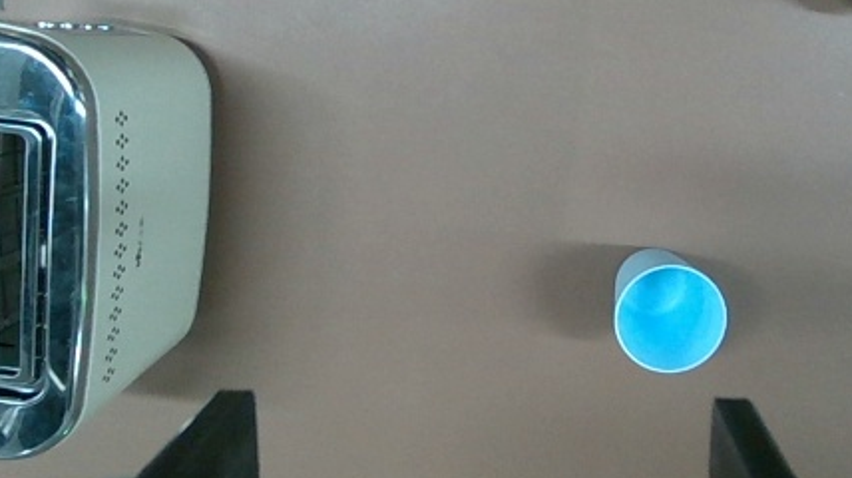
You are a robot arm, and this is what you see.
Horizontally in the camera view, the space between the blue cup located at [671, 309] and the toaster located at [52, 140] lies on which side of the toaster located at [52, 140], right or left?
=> Right
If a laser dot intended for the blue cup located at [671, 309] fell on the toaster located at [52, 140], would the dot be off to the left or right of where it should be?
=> Left
